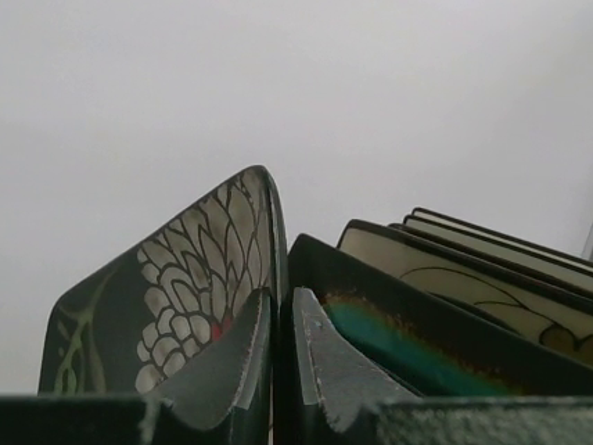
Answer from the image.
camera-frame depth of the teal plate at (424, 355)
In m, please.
0.260m

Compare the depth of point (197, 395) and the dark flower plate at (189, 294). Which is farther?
the dark flower plate at (189, 294)

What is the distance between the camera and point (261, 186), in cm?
16.1cm

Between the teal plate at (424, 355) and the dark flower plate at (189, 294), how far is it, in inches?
4.8in

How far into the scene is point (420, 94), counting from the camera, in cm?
51.5cm

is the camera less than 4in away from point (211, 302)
no

